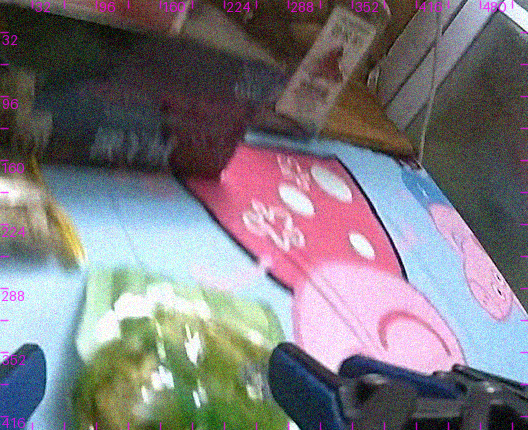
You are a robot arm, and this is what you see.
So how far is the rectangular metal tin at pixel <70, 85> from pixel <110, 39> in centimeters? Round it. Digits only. 3
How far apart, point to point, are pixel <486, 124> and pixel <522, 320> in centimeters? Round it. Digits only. 27
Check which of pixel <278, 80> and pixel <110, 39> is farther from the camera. pixel <278, 80>
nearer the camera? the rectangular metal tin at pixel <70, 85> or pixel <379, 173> rectangular metal tin at pixel <70, 85>
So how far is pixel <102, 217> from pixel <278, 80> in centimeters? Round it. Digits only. 12
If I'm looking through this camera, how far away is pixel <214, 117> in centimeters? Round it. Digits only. 28
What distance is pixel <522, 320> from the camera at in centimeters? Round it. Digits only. 48
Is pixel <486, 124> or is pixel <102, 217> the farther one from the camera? pixel <486, 124>
